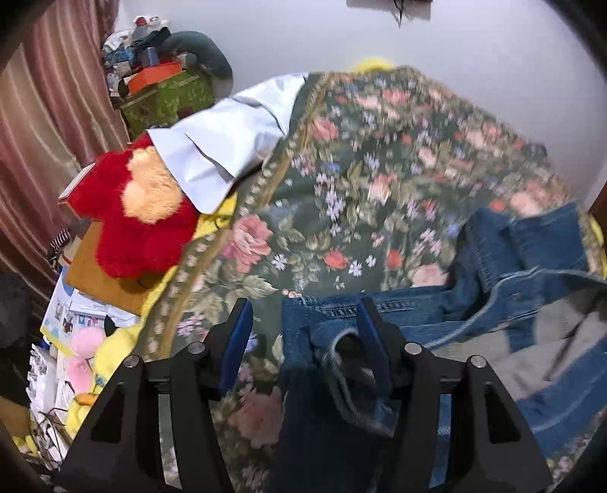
<question>How far apart are the point at (112,291) and the point at (453,222) in real space, point to point? (in cm) Leave out the unit.</question>
<answer>52</answer>
<question>How far apart are the point at (276,405) and the point at (244,435) in real space, point to point? (in cm) Leave out the unit.</question>
<answer>4</answer>
<question>How far apart are the point at (343,173) and the point at (271,346) in real space, point to point? (in cm) Leave out the unit.</question>
<answer>24</answer>
<question>Camera distance of the point at (271,346)? (in cm) Leave out the unit.</question>
<answer>18</answer>
<question>what depth is the point at (245,383) at
(in cm) Leave out the unit.</question>
<answer>15</answer>
<question>How far off is the point at (276,405) from whoever took this picture? (in cm) Leave out the unit.</question>
<answer>15</answer>
<question>Which one is farther, camera-wise: the point at (453,222) or the point at (244,435)?</question>
<answer>point at (453,222)</answer>
<question>Depth estimate for the point at (112,291), please. (in cm) Leave out the unit.</question>
<answer>30</answer>
